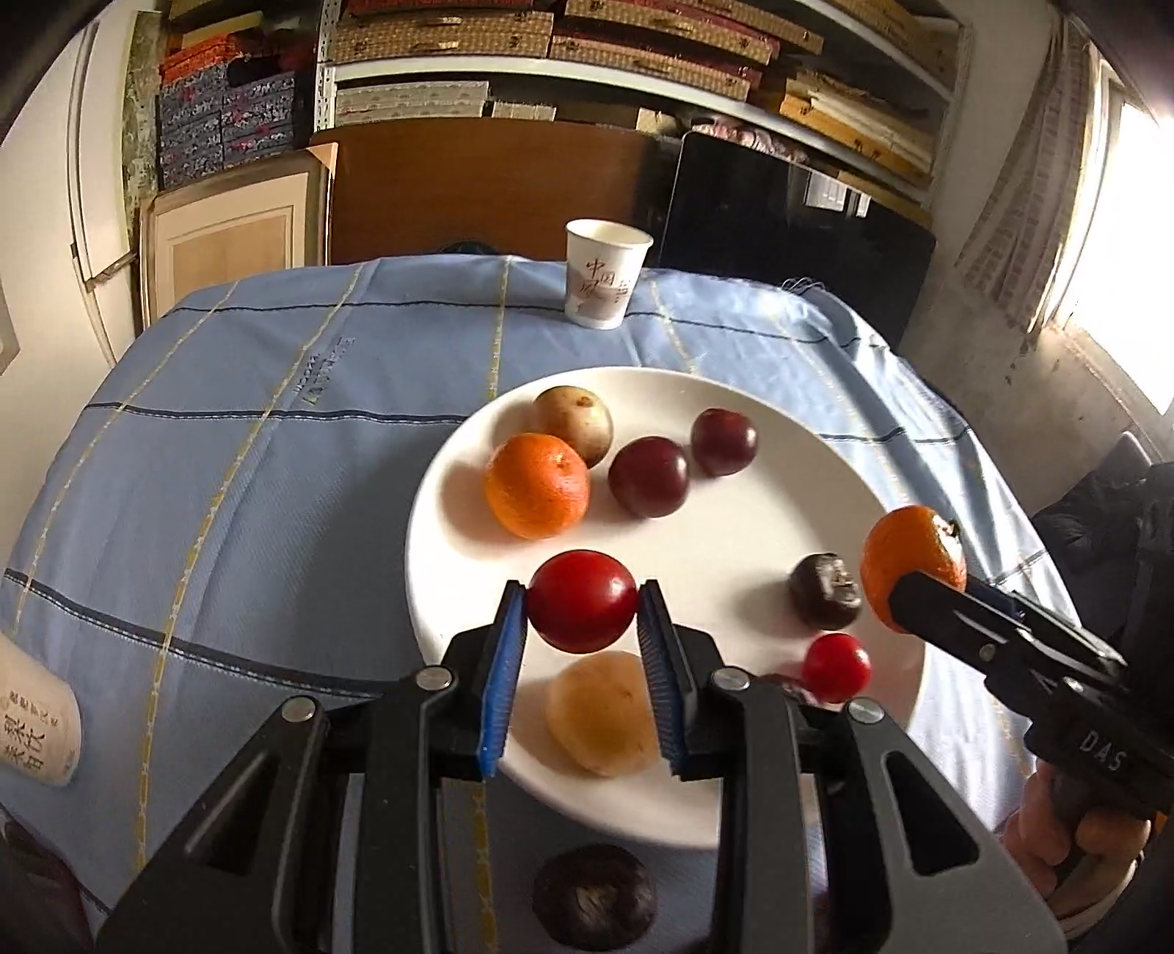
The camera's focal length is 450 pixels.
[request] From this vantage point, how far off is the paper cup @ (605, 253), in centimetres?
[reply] 32.4 cm from the camera.
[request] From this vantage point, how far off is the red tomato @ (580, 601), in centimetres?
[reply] 11.2 cm from the camera.
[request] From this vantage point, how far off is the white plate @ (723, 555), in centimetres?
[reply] 22.4 cm from the camera.
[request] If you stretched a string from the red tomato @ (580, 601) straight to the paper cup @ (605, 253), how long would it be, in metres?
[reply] roughly 0.300 m
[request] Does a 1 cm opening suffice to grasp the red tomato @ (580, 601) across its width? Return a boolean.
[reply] False
